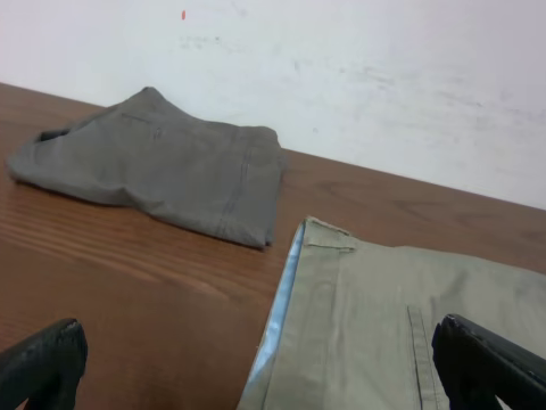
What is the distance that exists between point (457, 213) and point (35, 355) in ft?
1.877

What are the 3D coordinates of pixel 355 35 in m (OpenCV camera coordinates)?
(0.112, -0.229, 0.503)

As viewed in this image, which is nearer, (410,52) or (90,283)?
(90,283)

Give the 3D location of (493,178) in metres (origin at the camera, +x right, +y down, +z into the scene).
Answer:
(0.350, -0.043, 0.596)

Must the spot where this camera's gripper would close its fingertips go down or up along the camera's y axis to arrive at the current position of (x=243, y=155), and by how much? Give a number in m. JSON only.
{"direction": "up", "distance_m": 0.097}

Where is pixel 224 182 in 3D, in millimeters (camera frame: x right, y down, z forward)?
(-55, -25, 420)

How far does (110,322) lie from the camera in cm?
27.2

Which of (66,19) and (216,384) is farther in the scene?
(66,19)

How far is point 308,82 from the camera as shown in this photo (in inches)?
21.29

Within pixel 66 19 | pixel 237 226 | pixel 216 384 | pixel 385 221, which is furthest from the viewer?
pixel 66 19

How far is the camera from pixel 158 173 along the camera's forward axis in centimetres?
40.5

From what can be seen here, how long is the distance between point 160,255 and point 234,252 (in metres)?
0.072

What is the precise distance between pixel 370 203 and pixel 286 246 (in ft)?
0.570

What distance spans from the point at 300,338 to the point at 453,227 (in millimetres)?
316

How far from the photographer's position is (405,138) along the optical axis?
0.574 metres

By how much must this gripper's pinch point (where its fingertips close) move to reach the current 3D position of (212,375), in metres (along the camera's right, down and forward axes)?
(-0.039, 0.085, 0.162)

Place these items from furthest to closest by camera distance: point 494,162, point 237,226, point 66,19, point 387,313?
1. point 494,162
2. point 66,19
3. point 237,226
4. point 387,313

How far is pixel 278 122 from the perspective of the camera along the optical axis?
0.576 meters

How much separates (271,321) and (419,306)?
145 millimetres

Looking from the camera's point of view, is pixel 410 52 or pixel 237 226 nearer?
pixel 237 226

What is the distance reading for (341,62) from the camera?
0.522 metres

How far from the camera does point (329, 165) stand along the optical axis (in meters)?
0.588

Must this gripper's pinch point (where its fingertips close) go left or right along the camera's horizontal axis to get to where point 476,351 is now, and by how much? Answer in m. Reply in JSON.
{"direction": "right", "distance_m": 0.047}

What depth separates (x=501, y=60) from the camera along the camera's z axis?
0.507 metres

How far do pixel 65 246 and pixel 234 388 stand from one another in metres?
0.198

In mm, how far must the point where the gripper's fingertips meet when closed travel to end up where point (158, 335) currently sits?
206

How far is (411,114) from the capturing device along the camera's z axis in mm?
554
